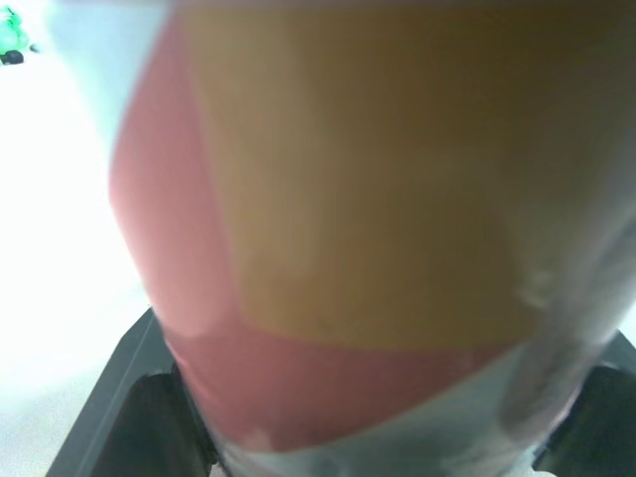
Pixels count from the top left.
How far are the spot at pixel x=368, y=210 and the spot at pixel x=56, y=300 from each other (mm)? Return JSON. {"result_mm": 138}
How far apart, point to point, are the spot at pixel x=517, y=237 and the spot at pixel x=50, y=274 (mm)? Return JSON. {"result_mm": 167}
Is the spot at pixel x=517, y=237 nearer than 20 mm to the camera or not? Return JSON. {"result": false}
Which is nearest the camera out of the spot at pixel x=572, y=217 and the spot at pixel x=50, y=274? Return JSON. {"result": "spot at pixel x=572, y=217"}
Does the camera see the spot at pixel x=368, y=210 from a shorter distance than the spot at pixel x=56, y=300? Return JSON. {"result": true}
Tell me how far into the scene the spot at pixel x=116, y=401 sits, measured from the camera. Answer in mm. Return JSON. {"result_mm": 55}
